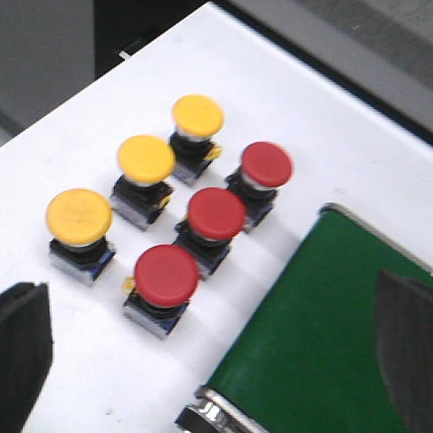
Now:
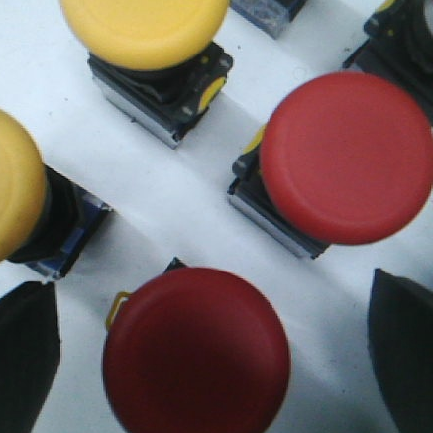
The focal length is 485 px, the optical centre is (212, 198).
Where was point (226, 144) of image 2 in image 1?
[167, 231]
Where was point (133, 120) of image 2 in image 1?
[125, 218]
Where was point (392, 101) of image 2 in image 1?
[229, 196]
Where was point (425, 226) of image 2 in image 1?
[261, 271]
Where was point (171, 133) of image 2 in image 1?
[146, 219]
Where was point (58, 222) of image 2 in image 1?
[99, 248]
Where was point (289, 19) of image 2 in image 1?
[196, 178]
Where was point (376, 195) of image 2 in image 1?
[224, 224]
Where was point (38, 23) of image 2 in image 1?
[79, 175]
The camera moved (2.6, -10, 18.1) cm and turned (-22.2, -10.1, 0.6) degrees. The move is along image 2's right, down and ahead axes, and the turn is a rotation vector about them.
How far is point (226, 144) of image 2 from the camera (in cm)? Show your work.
Match in image 1: (167, 231)
Lens distortion: small
Without the rotation = (167, 231) rotated by (22.2, 10.1, -0.6) degrees = (253, 37)
Parallax in y = 37 - 144 = -107 px
Pixels from centre = 37 - 198 = -161 px
Depth = (focal length × move down - pixels from centre × move ahead) / parallax = (485 × (-10) - (-161) × 18.1) / (-107) = (-4850 - (-2914.1)) / (-107) = -1935.9 / (-107) = 18.1 cm
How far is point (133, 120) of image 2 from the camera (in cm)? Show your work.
Match in image 1: (125, 218)
Lens distortion: small
Without the rotation = (125, 218) rotated by (22.2, 10.1, -0.6) degrees = (209, 24)
Parallax in y = 24 - 120 = -96 px
Pixels from centre = 24 - 198 = -174 px
Depth = (focal length × move down - pixels from centre × move ahead) / parallax = (485 × (-10) - (-174) × 18.1) / (-96) = (-4850 - (-3149.4)) / (-96) = -1700.6 / (-96) = 17.7 cm
